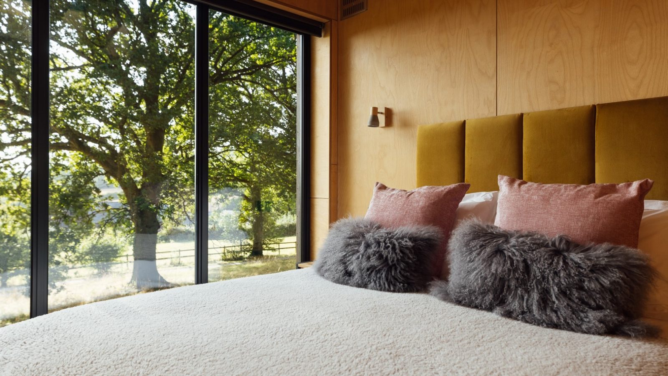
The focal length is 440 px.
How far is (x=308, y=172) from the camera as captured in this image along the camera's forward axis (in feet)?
11.3

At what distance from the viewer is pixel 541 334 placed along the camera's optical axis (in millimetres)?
1191

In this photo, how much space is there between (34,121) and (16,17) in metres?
0.53

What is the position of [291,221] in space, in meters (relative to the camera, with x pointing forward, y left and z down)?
(3.35, 0.32, 0.26)

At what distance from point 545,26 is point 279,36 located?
1832 mm

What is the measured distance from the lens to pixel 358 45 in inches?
127

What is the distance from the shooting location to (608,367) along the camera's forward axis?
971mm

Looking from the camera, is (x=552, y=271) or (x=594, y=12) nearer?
(x=552, y=271)

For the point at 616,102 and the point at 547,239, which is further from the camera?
the point at 616,102

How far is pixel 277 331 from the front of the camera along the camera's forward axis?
3.79 feet

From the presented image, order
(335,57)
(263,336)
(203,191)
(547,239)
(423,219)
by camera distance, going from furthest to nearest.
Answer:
(335,57)
(203,191)
(423,219)
(547,239)
(263,336)

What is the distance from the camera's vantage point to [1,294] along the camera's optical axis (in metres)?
2.18

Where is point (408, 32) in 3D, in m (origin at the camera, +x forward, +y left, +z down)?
(2.89, -0.49, -1.02)

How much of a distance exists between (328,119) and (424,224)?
1.64 m

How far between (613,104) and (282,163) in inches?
83.6

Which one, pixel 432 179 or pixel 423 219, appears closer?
pixel 423 219

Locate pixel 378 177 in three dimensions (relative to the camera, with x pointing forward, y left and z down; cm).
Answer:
(306, -31, -7)

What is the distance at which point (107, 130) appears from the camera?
2.46 m

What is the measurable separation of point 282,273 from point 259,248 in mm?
1096

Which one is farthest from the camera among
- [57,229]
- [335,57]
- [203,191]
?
[335,57]

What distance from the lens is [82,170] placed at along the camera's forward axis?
2.38 m

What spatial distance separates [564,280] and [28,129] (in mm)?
2483

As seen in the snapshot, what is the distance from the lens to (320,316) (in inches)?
51.1
